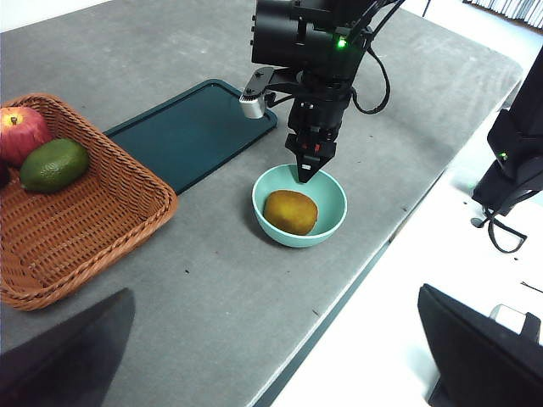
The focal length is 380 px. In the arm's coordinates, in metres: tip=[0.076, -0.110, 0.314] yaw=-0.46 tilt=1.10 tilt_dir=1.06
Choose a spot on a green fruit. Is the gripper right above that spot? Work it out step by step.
Green fruit: pixel (57, 163)
Where the gripper would land: below the image
Offset right in the image ~ -0.247 m
Offset up in the image ~ 0.289 m
Image right, in the arm's axes = (cos(yaw), sin(yaw)) = (cos(-0.46), sin(-0.46)) = (0.896, -0.444)
Image up, in the arm's axes = (-sin(yaw), cos(yaw)) = (0.444, 0.896)
Move = offset right * image right + offset up * image up = -0.247 * (0.896, -0.444) + 0.289 * (0.444, 0.896) = (-0.093, 0.369) m
Target = tip + move = (0.076, -0.110) + (-0.093, 0.369) = (-0.017, 0.259) m
Length of the move = sqrt((-0.093)**2 + 0.369**2) = 0.381 m
Lined up (within 0.02 m)? 0.381 >= 0.02, so no
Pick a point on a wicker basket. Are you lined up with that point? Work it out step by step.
Wicker basket: pixel (63, 236)
Where the gripper would land: below the image
Offset right in the image ~ -0.230 m
Offset up in the image ~ 0.217 m
Image right, in the arm's axes = (cos(yaw), sin(yaw)) = (cos(-0.46), sin(-0.46)) = (0.896, -0.444)
Image up, in the arm's axes = (-sin(yaw), cos(yaw)) = (0.444, 0.896)
Move = offset right * image right + offset up * image up = -0.230 * (0.896, -0.444) + 0.217 * (0.444, 0.896) = (-0.110, 0.297) m
Target = tip + move = (0.076, -0.110) + (-0.110, 0.297) = (-0.034, 0.187) m
Length of the move = sqrt((-0.110)**2 + 0.297**2) = 0.317 m
Lined up (within 0.02 m)? 0.317 >= 0.02, so no
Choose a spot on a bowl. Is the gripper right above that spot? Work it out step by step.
Bowl: pixel (323, 188)
Where the gripper would land: below the image
Offset right in the image ~ 0.084 m
Offset up in the image ~ 0.304 m
Image right, in the arm's axes = (cos(yaw), sin(yaw)) = (cos(-0.46), sin(-0.46)) = (0.896, -0.444)
Image up, in the arm's axes = (-sin(yaw), cos(yaw)) = (0.444, 0.896)
Move = offset right * image right + offset up * image up = 0.084 * (0.896, -0.444) + 0.304 * (0.444, 0.896) = (0.210, 0.235) m
Target = tip + move = (0.076, -0.110) + (0.210, 0.235) = (0.286, 0.125) m
Length of the move = sqrt(0.210**2 + 0.235**2) = 0.315 m
Lined up (within 0.02 m)? 0.315 >= 0.02, so no
